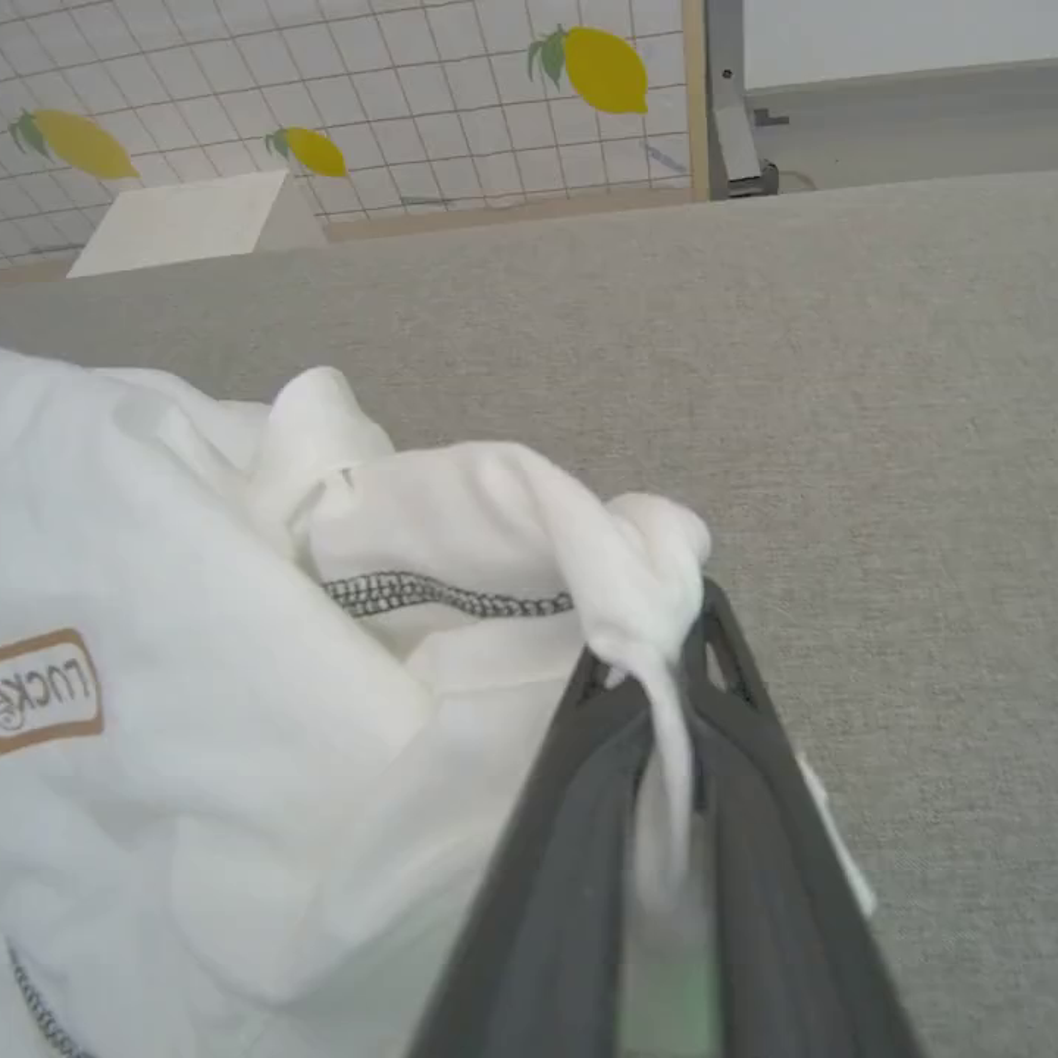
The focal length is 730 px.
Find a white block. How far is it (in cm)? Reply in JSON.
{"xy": [234, 215], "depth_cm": 78.1}
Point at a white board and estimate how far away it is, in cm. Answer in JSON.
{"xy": [822, 41], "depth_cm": 88.4}
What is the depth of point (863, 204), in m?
0.34
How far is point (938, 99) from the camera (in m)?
0.95
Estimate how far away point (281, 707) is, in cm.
13.4
